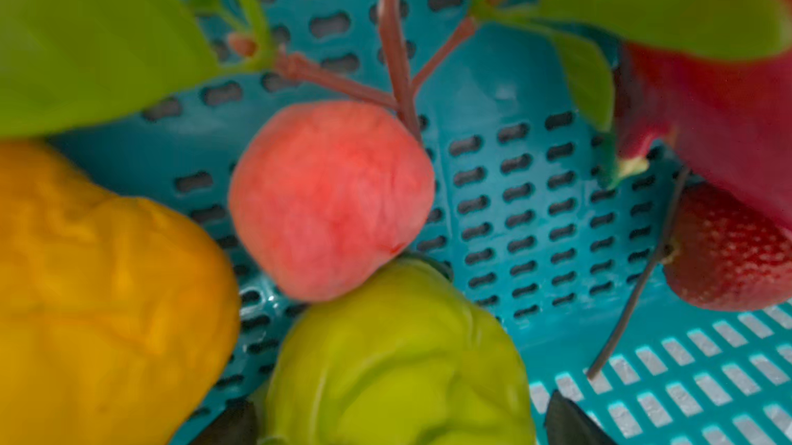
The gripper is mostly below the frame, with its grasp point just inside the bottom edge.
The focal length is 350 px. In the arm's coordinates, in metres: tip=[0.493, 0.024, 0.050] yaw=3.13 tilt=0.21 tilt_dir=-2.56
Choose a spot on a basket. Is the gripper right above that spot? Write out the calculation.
Basket: at (490, 288)
Going straight down, the gripper lands at: (396, 418)
Error right in the picture ≈ 0.039 m
Error up in the picture ≈ 0.016 m
Picture right, in the arm's axes = (cos(yaw), sin(yaw)) = (cos(3.13), sin(3.13)) = (-1.000, 0.012)
Picture up, in the arm's axes = (-sin(yaw), cos(yaw)) = (-0.012, -1.000)
Move = error right · picture right + error up · picture up = 0.039 · (-1.000, 0.012) + 0.016 · (-0.012, -1.000) = (-0.039, -0.016) m
Target = tip + move = (0.493, 0.024) + (-0.039, -0.016) = (0.454, 0.008) m
Length of the move = √((-0.039)² + (-0.016)²) = 0.042 m
Lined up (within 0.02 m)? 0.042 ≥ 0.02, so no
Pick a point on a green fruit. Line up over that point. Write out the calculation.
Green fruit: at (404, 437)
Going straight down, the gripper lands at: (396, 418)
Error right in the picture ≈ -0.001 m
Error up in the picture ≈ 0.016 m, after correcting for the viewing angle (in raw pixels, the point is below the landing spot)
Picture right, in the arm's axes = (cos(yaw), sin(yaw)) = (cos(3.13), sin(3.13)) = (-1.000, 0.012)
Picture up, in the arm's axes = (-sin(yaw), cos(yaw)) = (-0.012, -1.000)
Move = error right · picture right + error up · picture up = -0.001 · (-1.000, 0.012) + 0.016 · (-0.012, -1.000) = (0.001, -0.016) m
Target = tip + move = (0.493, 0.024) + (0.001, -0.016) = (0.494, 0.008) m
Length of the move = √(0.001² + (-0.016)²) = 0.016 m
Lined up already (within 0.02 m)? 0.016 < 0.02, so yes
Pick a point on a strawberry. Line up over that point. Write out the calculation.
Strawberry: at (741, 252)
Going straight down, the gripper lands at: (396, 418)
Error right in the picture ≈ 0.097 m
Error up in the picture ≈ 0.038 m
Picture right, in the arm's axes = (cos(yaw), sin(yaw)) = (cos(3.13), sin(3.13)) = (-1.000, 0.012)
Picture up, in the arm's axes = (-sin(yaw), cos(yaw)) = (-0.012, -1.000)
Move = error right · picture right + error up · picture up = 0.097 · (-1.000, 0.012) + 0.038 · (-0.012, -1.000) = (-0.097, -0.037) m
Target = tip + move = (0.493, 0.024) + (-0.097, -0.037) = (0.396, -0.013) m
Length of the move = √((-0.097)² + (-0.037)²) = 0.104 m
Lined up already (within 0.02 m)? 0.104 ≥ 0.02, so no
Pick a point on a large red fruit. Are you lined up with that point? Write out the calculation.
Large red fruit: at (788, 79)
Going straight down, the gripper lands at: (396, 418)
Error right in the picture ≈ 0.047 m
Error up in the picture ≈ 0.081 m
Picture right, in the arm's axes = (cos(yaw), sin(yaw)) = (cos(3.13), sin(3.13)) = (-1.000, 0.012)
Picture up, in the arm's axes = (-sin(yaw), cos(yaw)) = (-0.012, -1.000)
Move = error right · picture right + error up · picture up = 0.047 · (-1.000, 0.012) + 0.081 · (-0.012, -1.000) = (-0.048, -0.080) m
Target = tip + move = (0.493, 0.024) + (-0.048, -0.080) = (0.445, -0.056) m
Length of the move = √((-0.048)² + (-0.080)²) = 0.093 m
Lined up (within 0.02 m)? 0.093 ≥ 0.02, so no
